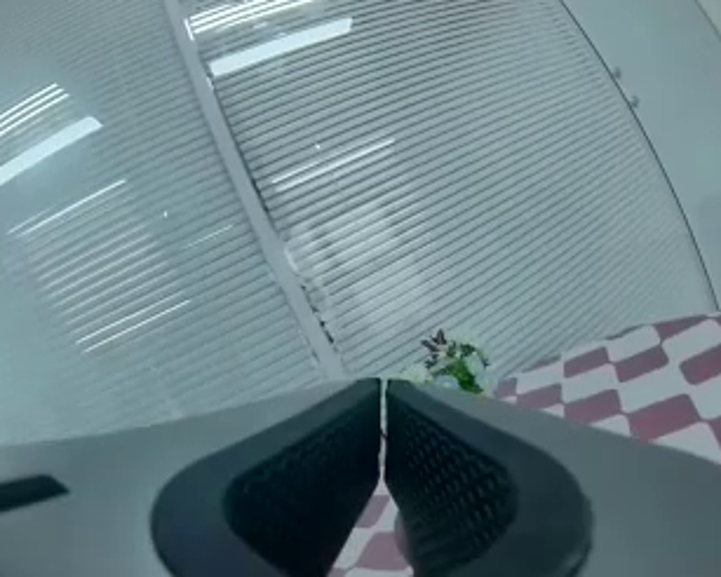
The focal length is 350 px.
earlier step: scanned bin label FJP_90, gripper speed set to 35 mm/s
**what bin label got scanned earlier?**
FJP_90

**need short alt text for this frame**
Gripper facing flowers and slatted blinds

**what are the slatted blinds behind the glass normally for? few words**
blocking light and giving privacy

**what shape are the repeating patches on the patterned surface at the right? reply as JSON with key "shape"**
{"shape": "rectangle"}

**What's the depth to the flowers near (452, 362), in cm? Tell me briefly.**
The camera sees the flowers near (452, 362) at a depth of 53.7 cm.

